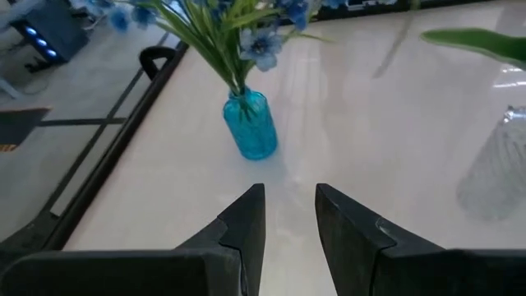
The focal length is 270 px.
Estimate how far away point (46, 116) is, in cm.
230.4
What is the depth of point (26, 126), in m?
2.27
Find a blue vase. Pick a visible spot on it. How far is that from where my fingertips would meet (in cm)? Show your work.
Where the fingertips would meet: at (290, 196), depth: about 11.0 cm
Blue vase: at (251, 126), depth: about 36.4 cm
Ahead = object depth - fingertip depth = 36.4 - 11.0 = 25.4 cm
Right of the fingertips: about -3.0 cm
Down from the fingertips: about -5.2 cm
Straight-line distance = sqrt(ahead^2 + right^2 + down^2) = sqrt(25.4^2 + (-3.0)^2 + (-5.2)^2) = 26.1 cm
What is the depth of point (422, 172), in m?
0.34
